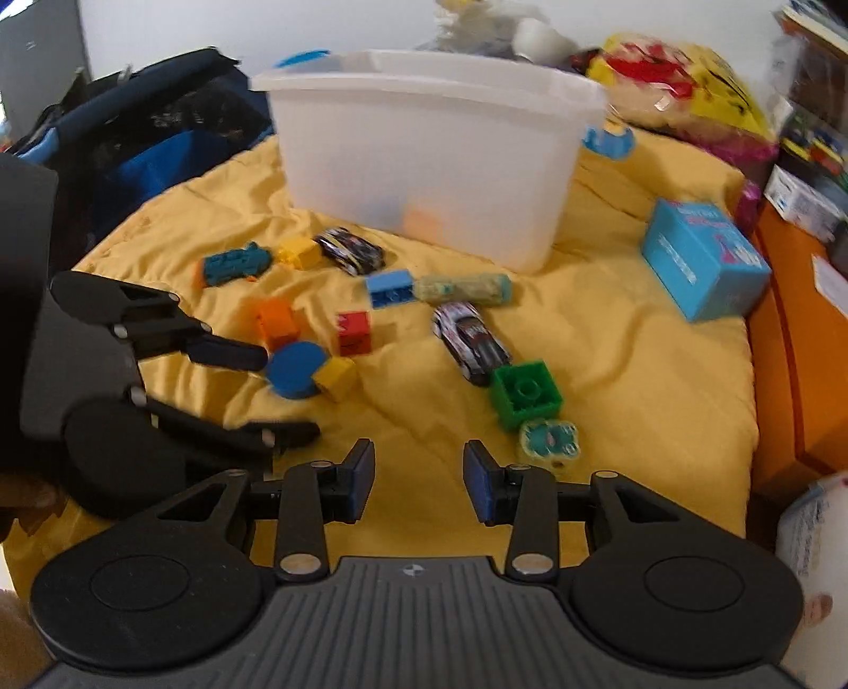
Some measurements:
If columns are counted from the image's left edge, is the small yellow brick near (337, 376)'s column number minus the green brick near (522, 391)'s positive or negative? negative
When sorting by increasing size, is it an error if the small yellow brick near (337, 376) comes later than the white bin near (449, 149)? yes
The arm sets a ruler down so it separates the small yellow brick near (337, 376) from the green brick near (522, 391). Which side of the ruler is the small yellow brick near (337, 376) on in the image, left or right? left
